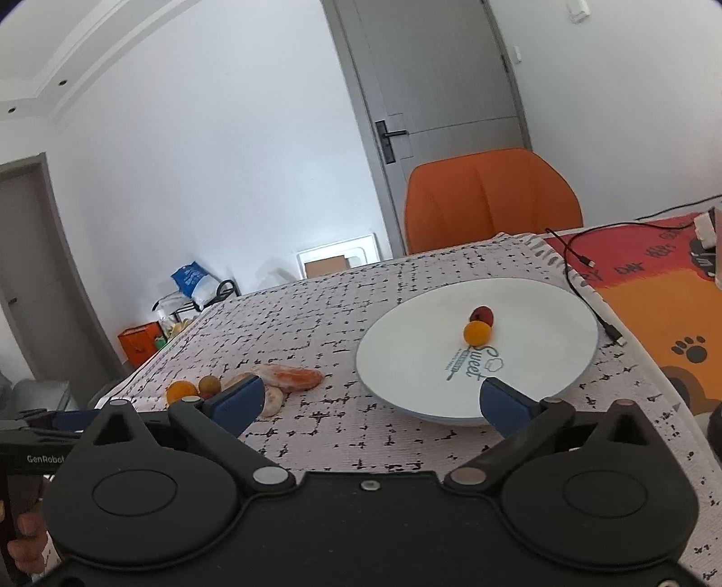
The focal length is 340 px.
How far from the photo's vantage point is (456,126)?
5.064 feet

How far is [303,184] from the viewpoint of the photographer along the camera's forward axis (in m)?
1.753

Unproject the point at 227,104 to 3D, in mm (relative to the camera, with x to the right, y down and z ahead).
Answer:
(-827, -1117, 1577)

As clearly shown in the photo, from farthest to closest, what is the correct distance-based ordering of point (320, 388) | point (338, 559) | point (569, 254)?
point (569, 254) > point (320, 388) > point (338, 559)

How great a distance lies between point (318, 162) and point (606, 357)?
172.7 centimetres

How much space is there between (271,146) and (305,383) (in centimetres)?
171.5

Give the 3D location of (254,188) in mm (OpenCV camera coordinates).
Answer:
(-666, -627, 1782)

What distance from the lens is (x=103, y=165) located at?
5.675 ft

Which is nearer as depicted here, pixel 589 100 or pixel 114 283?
pixel 589 100

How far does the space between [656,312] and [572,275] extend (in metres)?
0.119

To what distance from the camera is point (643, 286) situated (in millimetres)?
311

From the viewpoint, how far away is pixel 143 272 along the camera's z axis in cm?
205.1

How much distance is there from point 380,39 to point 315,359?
1.750 metres

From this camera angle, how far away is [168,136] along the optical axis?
1661mm

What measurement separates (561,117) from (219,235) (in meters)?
1.952

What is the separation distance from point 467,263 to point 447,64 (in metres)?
1.498

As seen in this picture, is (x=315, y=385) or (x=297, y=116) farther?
(x=297, y=116)

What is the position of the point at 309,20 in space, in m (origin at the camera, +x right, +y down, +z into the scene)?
(-0.336, -1.513, 1.351)

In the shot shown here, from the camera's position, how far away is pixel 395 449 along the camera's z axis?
0.729 ft

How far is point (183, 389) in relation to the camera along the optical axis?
1.048ft

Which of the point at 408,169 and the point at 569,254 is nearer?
the point at 569,254

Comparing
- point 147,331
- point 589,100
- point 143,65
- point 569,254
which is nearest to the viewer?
point 569,254

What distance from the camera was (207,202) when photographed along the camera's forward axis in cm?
182.9
